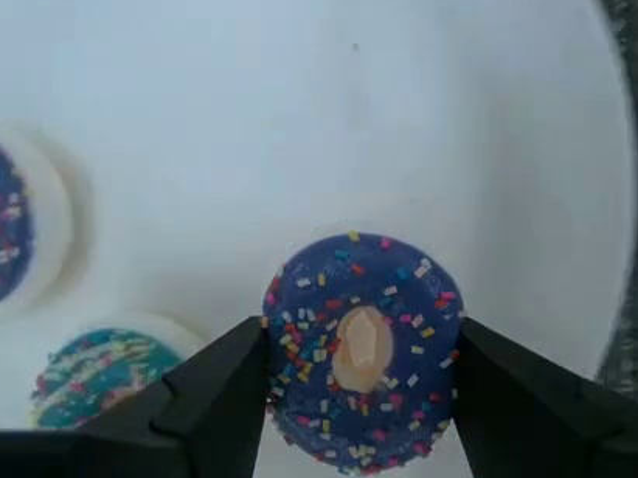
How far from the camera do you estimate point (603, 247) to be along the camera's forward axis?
103mm

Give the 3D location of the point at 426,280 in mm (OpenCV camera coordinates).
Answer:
(20, 8, 94)

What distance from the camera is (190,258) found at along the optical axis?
130mm

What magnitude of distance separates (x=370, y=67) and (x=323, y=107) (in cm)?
1.5

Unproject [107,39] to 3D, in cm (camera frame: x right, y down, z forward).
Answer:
(-5.6, -5.2, 13.2)

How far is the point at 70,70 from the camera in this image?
133 mm

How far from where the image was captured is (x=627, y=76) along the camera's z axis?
0.12 metres

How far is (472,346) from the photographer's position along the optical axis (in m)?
0.09

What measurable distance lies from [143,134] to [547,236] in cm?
10.2

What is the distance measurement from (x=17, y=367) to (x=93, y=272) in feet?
0.11

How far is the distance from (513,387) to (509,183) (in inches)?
2.33

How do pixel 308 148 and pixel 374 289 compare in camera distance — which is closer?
pixel 374 289

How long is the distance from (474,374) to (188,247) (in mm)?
77

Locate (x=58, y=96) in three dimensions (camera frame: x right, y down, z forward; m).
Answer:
(-0.069, -0.038, 0.133)

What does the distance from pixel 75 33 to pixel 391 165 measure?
90 mm

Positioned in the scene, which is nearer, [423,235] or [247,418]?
[247,418]

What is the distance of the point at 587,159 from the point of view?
0.348 feet

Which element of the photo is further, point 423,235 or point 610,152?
point 423,235

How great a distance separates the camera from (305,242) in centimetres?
12.7

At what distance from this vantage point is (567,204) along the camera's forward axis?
0.11 m

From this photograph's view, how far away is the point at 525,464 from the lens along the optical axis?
0.231 ft
